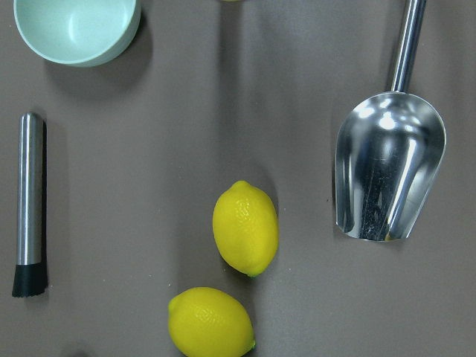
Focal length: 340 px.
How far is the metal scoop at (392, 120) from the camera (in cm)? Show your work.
Physical size: about 8.6 cm
Opposite edges: (357, 105), (445, 142)
Apparent size = sqrt((445 - 357)^2 + (142 - 105)^2) = 95 px
Depth = focal length * physical size / apparent size = 340 * 8.6 / 95 = 30.8 cm
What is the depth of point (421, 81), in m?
0.358
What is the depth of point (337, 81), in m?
0.369
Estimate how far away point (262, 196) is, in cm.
33.5
